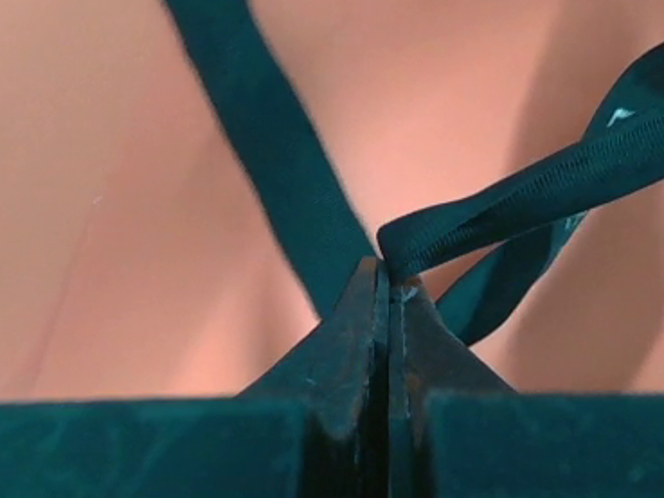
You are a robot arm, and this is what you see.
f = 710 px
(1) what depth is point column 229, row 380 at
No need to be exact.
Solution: around 21 centimeters
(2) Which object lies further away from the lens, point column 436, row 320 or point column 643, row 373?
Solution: point column 643, row 373
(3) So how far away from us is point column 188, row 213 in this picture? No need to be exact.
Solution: around 20 centimeters
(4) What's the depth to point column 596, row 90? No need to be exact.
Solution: around 20 centimeters
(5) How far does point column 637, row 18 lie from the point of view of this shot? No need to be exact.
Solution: around 20 centimeters
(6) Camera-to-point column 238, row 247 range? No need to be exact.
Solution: around 20 centimeters
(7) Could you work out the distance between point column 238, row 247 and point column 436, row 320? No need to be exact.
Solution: around 10 centimeters
